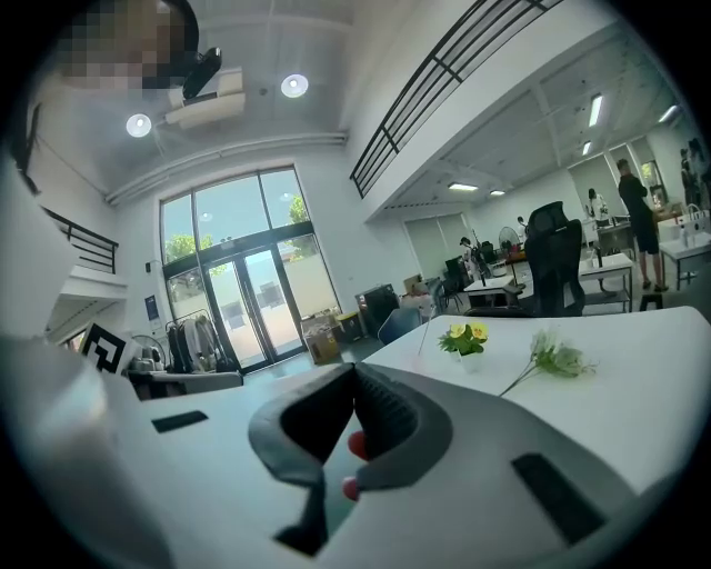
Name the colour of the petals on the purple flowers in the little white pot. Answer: They're yellow, not purple.
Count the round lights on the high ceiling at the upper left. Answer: Two
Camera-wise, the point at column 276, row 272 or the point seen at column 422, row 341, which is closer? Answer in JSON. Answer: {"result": "point seen at column 422, row 341"}
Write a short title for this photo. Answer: Gripper Facing a Bright Workshop
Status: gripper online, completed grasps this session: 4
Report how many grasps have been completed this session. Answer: The gripper has completed 4 grasps this session.
